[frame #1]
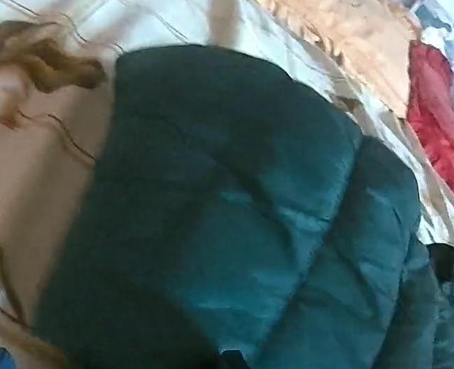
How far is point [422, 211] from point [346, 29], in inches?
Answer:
18.8
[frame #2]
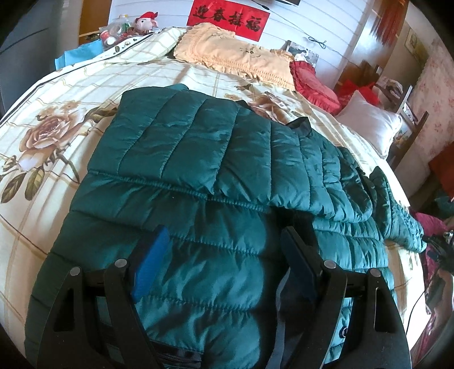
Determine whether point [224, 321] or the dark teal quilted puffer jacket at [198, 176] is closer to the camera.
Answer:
point [224, 321]
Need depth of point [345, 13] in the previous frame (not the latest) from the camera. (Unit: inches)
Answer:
33.9
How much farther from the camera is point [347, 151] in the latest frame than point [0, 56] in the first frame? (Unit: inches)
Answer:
3.7
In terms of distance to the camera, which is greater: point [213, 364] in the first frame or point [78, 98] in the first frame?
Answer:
point [78, 98] in the first frame
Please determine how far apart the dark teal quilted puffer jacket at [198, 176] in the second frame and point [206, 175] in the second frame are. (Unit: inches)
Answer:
0.3
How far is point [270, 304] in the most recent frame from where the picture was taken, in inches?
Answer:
4.3
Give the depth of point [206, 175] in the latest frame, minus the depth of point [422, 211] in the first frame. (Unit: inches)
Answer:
-15.4
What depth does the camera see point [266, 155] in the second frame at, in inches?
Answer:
7.2
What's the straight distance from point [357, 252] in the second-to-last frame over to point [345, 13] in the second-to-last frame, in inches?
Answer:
32.9
